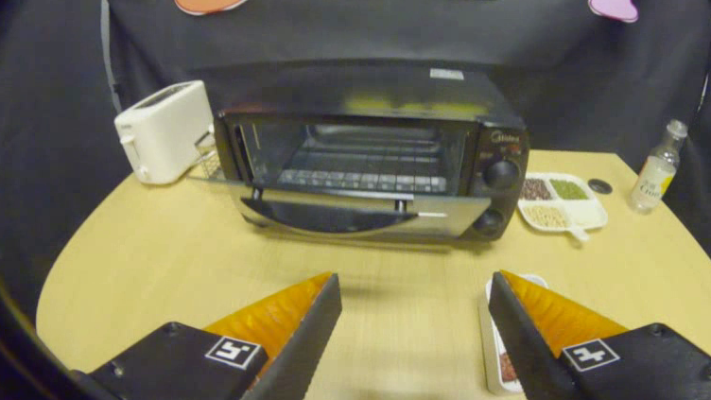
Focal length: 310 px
Guess how far the compartment dish at pixel x=563, y=200 is from the lens. Answer in a sentence.
Answer:
The compartment dish at pixel x=563, y=200 has a depth from the camera of 16.4 inches.
What is the true 3D distance from the compartment dish at pixel x=563, y=200 to the white food tray at pixel x=496, y=362? Answer in a sentence.
Answer:
The direct distance between the compartment dish at pixel x=563, y=200 and the white food tray at pixel x=496, y=362 works out to 13.3 inches.
what is distance between the toaster oven at pixel x=375, y=145 and the white toaster at pixel x=164, y=129
Answer in a sentence.
Answer:
The real-world distance between the toaster oven at pixel x=375, y=145 and the white toaster at pixel x=164, y=129 is approximately 16.6 inches.
I'm checking: the toaster oven at pixel x=375, y=145 further than 11 inches from the camera?
Answer:
Yes
Quick one: depth of the white toaster at pixel x=164, y=129? Answer in a sentence.
Answer:
The z-distance from the camera to the white toaster at pixel x=164, y=129 is 19.3 inches.
